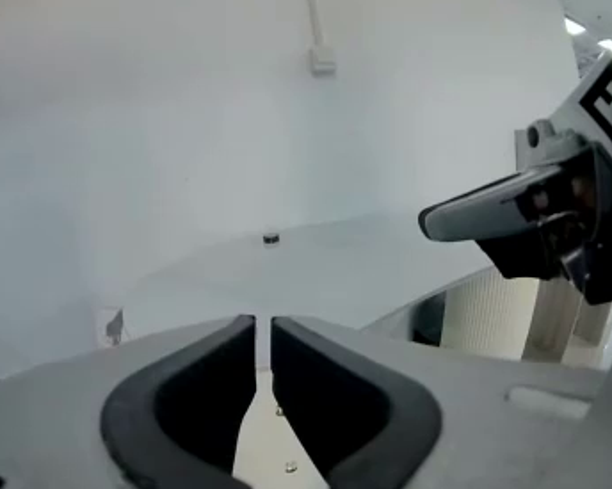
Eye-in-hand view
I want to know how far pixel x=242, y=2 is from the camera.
Roughly 68.1 cm from the viewpoint.
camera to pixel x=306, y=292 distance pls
52.6 cm, roughly.
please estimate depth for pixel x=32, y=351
Maybe 80.5 cm.
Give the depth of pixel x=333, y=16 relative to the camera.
Roughly 78.0 cm.
